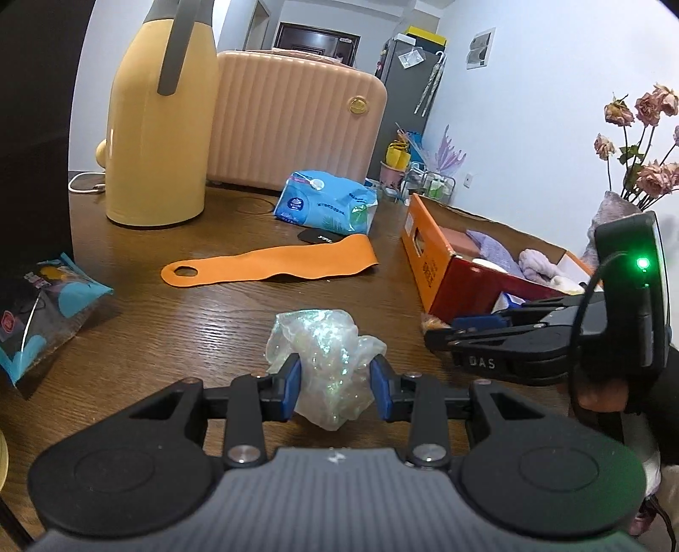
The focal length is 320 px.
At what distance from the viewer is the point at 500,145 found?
1.539m

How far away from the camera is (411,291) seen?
0.347 metres

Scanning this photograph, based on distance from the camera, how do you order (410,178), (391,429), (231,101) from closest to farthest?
(391,429)
(231,101)
(410,178)

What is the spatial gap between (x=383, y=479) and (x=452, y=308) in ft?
0.854

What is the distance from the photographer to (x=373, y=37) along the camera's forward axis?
3.635 meters

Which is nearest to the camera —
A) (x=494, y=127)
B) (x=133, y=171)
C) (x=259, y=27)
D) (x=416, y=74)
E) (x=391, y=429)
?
(x=391, y=429)

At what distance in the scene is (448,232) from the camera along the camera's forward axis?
1.504ft

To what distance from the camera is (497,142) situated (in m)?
1.583

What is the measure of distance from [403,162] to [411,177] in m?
0.429

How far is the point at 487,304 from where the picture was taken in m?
0.283

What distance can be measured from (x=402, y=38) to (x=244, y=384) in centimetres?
334.6

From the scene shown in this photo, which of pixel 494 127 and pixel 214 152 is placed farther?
pixel 494 127

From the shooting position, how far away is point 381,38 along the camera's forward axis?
3.635m

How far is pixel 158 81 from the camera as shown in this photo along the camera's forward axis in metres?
0.233

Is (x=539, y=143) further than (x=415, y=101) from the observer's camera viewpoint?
No

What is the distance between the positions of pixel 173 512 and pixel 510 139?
191.2 centimetres

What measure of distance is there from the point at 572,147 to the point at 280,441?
4.800 ft

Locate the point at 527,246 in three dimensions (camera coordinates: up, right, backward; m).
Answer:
(0.064, 0.329, -0.479)

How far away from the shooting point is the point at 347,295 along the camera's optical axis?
30.6 centimetres

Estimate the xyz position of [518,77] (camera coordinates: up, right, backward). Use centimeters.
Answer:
(119.5, 104.2, -132.6)

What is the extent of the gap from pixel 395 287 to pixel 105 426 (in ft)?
1.033

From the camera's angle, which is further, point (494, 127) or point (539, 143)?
point (494, 127)

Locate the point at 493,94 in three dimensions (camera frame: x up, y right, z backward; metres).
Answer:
(1.225, 1.002, -1.601)
